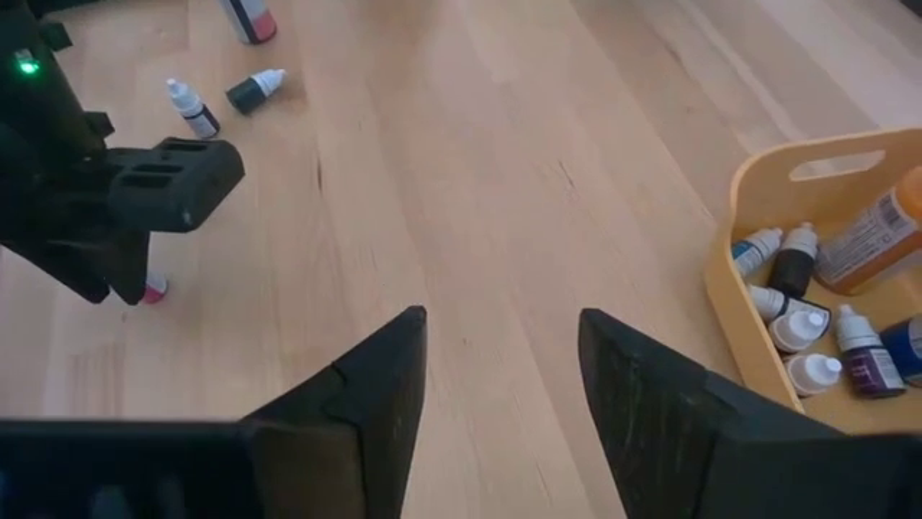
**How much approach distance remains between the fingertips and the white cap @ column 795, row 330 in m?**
0.098 meters.

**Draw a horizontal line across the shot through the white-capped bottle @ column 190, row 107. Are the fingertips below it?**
Yes.

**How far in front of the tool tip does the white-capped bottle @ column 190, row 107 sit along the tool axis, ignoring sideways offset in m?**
0.254 meters.

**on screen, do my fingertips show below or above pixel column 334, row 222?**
Below.

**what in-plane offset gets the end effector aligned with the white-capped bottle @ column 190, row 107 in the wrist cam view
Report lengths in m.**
Left 0.205 meters, up 0.040 meters.

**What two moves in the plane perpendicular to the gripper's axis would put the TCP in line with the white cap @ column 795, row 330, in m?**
Right 0.150 meters, down 0.054 meters.

